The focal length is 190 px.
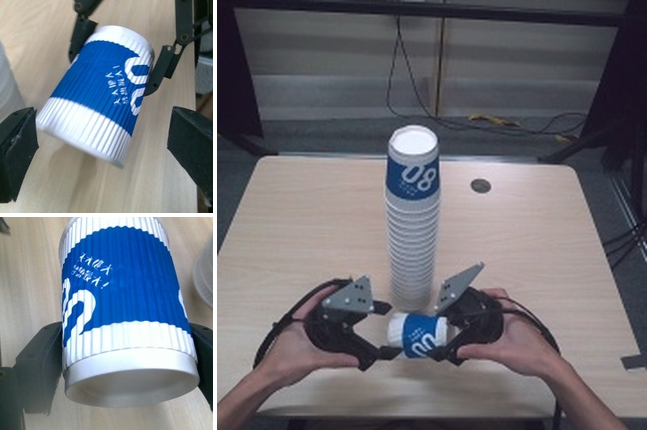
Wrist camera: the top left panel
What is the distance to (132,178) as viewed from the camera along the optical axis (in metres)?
0.181

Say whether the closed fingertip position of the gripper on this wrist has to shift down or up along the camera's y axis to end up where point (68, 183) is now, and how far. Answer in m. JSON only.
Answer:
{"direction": "down", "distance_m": 0.062}

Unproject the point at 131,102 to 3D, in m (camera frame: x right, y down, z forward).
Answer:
(0.016, -0.003, 0.130)

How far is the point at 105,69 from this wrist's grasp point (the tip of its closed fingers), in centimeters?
3.3

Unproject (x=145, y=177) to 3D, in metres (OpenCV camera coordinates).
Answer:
(0.035, 0.066, 0.184)

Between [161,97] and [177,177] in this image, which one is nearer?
[177,177]

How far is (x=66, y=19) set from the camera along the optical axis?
300mm

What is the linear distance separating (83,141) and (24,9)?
28.7cm

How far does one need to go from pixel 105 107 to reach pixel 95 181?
0.088 m

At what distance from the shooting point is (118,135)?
0.394 feet

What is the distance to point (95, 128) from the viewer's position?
0.372 feet

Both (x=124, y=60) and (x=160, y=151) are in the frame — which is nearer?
(x=124, y=60)

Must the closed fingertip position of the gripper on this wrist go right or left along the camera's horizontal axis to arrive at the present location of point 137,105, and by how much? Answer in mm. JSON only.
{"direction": "right", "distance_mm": 25}

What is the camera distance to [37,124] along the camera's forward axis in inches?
4.82

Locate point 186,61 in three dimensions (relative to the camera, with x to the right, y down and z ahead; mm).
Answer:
(112, -63, 286)

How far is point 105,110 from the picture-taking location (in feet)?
0.385

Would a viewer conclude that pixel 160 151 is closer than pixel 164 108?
Yes

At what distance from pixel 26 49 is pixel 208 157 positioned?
0.248m

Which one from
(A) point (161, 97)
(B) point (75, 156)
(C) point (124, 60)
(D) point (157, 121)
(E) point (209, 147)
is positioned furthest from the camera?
(A) point (161, 97)

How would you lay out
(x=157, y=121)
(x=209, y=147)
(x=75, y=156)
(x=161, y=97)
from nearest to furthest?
(x=209, y=147) → (x=75, y=156) → (x=157, y=121) → (x=161, y=97)

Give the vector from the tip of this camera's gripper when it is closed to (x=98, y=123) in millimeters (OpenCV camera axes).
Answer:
(-2, 4, 2)

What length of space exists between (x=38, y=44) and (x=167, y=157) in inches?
8.53

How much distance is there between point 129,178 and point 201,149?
115 mm

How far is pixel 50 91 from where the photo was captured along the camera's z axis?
220mm

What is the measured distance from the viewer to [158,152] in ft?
0.657

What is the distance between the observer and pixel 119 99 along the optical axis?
123 millimetres
